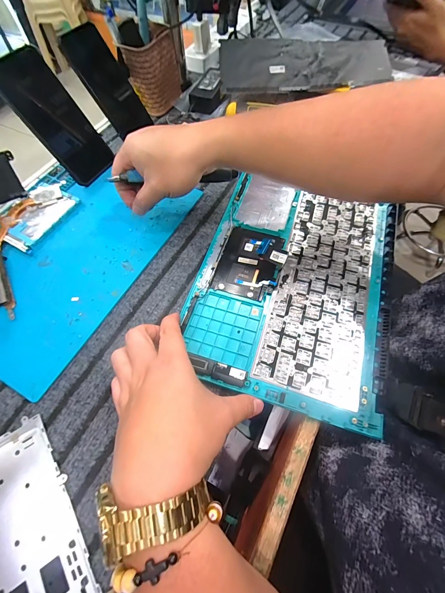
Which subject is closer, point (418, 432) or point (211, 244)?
point (418, 432)

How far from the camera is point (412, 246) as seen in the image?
1.273 meters

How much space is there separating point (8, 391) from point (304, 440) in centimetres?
31.4

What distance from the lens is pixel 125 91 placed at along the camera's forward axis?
480 millimetres

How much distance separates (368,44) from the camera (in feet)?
1.778

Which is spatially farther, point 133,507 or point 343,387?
point 343,387

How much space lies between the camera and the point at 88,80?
0.439 m

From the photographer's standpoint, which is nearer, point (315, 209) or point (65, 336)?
point (65, 336)

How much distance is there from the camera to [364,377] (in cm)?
29.7

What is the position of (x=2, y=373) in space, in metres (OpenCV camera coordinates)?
(-0.240, 0.084, 0.308)

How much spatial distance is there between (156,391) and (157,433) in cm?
3.4

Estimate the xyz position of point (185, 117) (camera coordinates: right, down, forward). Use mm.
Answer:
(-67, -330, 518)

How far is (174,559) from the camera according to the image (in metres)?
0.161

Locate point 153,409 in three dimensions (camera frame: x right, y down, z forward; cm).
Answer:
(-5.1, 8.3, 20.8)

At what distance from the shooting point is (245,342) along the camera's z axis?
31.7cm

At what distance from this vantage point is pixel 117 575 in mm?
167

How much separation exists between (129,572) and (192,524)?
4.2 centimetres

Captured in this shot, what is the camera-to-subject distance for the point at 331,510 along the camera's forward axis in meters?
0.251

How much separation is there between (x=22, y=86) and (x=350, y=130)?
41.2 centimetres

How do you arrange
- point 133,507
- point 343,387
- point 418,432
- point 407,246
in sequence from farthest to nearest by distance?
point 407,246 > point 343,387 > point 418,432 > point 133,507

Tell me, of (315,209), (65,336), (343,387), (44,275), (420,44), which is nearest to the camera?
(343,387)

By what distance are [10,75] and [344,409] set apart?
21.93 inches

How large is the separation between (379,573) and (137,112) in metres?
0.652
